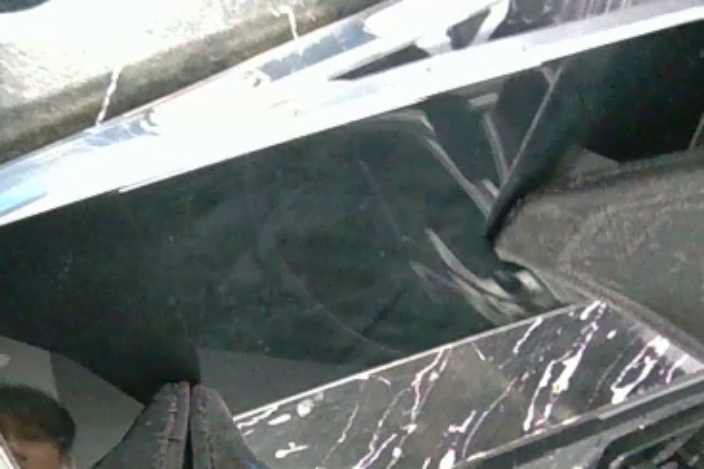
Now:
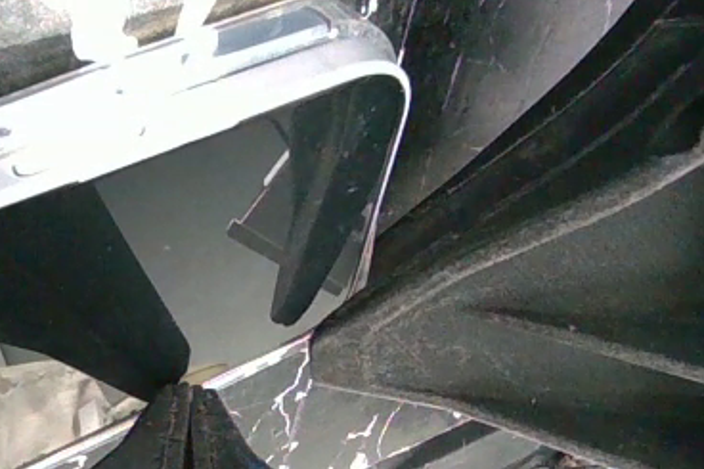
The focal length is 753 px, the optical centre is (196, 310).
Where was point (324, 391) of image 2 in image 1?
[450, 376]
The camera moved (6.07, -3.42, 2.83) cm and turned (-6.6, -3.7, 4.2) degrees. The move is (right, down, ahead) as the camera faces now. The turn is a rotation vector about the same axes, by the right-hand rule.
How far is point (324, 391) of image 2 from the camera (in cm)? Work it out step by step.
Match in image 1: (450, 376)
Lens distortion: small
Corrected for the turn = (450, 376) rotated by (6.6, 3.7, -4.2) degrees = (506, 269)
Parallax in x = 506 - 324 = 182 px
Pixels from centre = 506 - 196 = 310 px
Depth = (focal length * move right - pixels from centre * move ahead) / parallax = (753 * 6.07 - 310 * 2.83) / 182 = (4570.71 - 877.3) / 182 = 3693.41 / 182 = 20.3 cm
